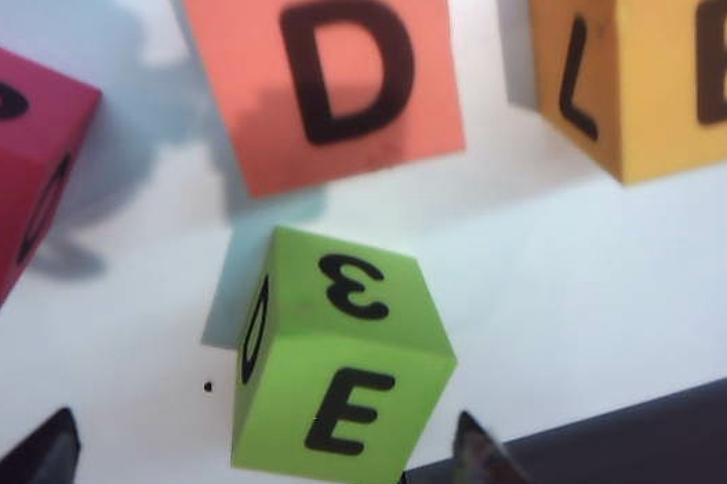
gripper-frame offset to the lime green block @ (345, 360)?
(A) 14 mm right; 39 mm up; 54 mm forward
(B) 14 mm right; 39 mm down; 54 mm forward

B

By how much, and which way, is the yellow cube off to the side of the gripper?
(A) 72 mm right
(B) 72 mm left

A

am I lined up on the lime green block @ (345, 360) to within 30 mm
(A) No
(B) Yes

A

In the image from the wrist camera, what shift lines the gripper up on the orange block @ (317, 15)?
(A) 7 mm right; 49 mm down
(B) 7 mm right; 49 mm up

B

